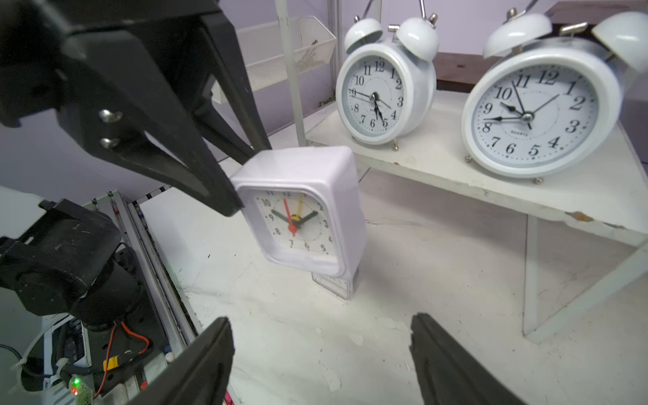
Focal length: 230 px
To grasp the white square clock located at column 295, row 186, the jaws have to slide left.
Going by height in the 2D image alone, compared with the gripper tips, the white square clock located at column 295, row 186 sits higher.
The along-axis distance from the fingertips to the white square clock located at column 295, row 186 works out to 25 mm.
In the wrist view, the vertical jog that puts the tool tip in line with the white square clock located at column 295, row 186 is 49 mm up.
